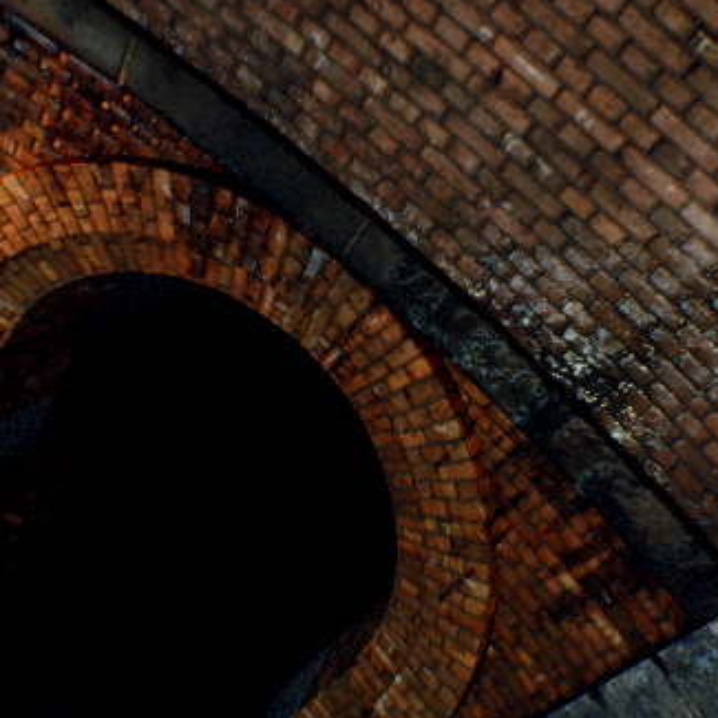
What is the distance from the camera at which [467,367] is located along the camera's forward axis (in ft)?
11.4

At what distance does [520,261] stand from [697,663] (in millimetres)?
1968

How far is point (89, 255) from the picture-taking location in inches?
171

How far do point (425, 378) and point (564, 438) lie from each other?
0.75 meters

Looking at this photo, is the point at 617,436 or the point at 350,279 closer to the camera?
the point at 617,436

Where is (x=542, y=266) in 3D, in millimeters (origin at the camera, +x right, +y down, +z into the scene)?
(852, -418, 3250)

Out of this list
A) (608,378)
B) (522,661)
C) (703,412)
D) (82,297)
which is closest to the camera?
(703,412)

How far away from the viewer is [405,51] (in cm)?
320

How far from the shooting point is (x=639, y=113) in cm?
287

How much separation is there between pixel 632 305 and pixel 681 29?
1.08 m

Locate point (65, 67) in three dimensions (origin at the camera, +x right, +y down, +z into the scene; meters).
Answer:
(-1.48, -1.47, 3.77)

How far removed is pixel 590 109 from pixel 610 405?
130 centimetres

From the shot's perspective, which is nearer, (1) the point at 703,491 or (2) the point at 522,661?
(1) the point at 703,491

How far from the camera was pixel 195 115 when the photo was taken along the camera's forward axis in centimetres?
358

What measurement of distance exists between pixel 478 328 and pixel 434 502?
1.02 meters

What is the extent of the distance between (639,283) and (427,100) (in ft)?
4.10

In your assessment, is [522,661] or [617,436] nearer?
[617,436]

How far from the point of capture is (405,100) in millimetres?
3287

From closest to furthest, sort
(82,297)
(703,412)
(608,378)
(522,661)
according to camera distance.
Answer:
(703,412), (608,378), (522,661), (82,297)

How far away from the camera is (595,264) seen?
3.12 meters

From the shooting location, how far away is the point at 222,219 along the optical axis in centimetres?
377

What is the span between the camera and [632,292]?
306 centimetres

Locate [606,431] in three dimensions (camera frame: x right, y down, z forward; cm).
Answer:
(117, 35, 326)
